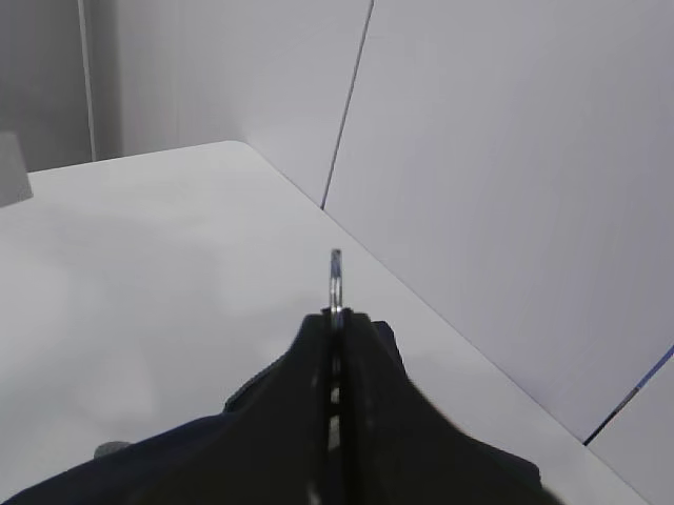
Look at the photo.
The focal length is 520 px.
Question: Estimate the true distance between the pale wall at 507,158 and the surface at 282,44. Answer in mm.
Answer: around 341 millimeters

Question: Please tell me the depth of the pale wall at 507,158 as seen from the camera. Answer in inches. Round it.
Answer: around 19 inches

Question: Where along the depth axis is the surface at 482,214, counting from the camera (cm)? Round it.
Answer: around 51 centimeters

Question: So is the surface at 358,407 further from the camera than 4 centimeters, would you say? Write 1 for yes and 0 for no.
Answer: 1

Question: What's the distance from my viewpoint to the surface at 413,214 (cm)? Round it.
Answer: around 58 centimeters

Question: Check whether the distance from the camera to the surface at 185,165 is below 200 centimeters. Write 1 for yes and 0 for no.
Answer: 1

